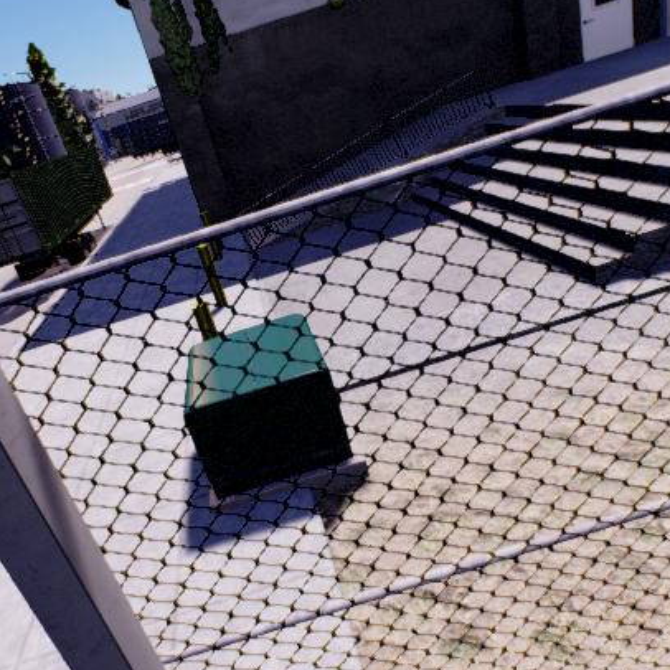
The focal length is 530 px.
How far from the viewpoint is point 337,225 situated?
12727 millimetres

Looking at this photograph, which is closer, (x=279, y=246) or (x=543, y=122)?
(x=543, y=122)

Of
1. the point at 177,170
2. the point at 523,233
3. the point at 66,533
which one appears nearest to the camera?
the point at 66,533

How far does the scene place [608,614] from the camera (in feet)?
11.8

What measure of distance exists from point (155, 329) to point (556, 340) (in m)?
6.48

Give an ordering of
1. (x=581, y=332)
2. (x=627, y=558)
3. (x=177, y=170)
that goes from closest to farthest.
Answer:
(x=627, y=558)
(x=581, y=332)
(x=177, y=170)

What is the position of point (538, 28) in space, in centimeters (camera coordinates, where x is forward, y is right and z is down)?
(1497, 547, -844)

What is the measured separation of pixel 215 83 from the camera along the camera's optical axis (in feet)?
45.7

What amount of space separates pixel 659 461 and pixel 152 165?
57678 mm

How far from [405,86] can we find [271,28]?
4.12m

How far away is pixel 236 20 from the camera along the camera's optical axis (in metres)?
13.5

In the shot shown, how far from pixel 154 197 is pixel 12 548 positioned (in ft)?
92.7

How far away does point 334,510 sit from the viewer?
478cm

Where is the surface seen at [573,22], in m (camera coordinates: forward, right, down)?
(15.33, 6.51, -8.76)

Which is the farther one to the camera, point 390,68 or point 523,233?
point 390,68

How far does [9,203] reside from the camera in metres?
13.5

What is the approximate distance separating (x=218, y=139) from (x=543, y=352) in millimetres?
11575

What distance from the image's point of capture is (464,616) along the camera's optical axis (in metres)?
3.74

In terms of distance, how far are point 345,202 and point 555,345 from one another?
742 cm

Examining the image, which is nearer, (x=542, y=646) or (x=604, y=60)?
(x=542, y=646)

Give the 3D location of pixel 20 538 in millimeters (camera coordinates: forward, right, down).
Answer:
(1382, -872, 562)

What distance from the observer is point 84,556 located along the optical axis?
1542 mm

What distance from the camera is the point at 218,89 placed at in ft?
46.0
